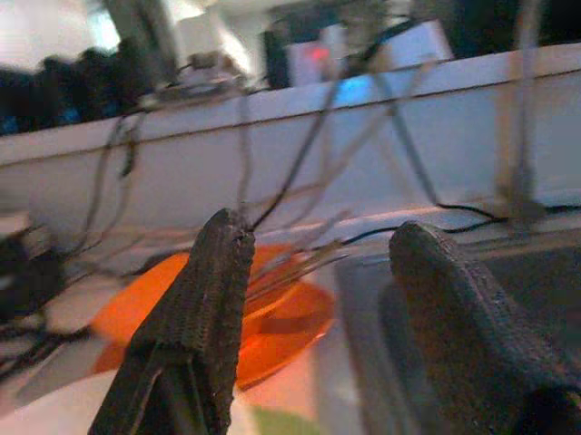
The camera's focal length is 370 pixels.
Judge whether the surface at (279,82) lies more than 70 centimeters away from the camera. No
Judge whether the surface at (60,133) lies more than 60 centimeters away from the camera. No
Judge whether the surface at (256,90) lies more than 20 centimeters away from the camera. Yes
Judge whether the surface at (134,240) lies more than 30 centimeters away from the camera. Yes
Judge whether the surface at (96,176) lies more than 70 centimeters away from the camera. No
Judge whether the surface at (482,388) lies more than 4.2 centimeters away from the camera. Yes
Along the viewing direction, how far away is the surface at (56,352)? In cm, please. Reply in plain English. Estimated at 39.4 centimeters.
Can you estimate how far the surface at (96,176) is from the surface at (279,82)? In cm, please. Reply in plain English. Best guess: 29.6 centimeters.
